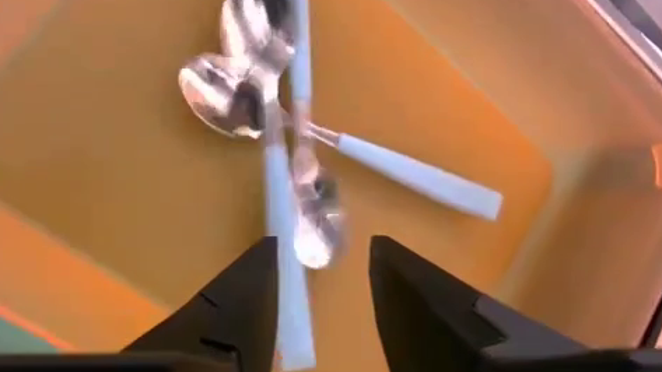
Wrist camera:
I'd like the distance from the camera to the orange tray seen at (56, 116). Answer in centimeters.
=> Approximately 16 cm.
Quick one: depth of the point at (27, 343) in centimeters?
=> Approximately 16 cm.
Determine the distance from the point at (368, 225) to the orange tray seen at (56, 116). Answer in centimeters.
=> Approximately 14 cm.
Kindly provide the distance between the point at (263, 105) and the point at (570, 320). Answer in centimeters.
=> Approximately 16 cm.
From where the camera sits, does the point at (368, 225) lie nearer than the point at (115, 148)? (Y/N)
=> N.
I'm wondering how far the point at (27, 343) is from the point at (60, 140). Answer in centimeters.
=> Approximately 8 cm.
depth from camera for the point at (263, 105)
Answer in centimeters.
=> Approximately 19 cm.
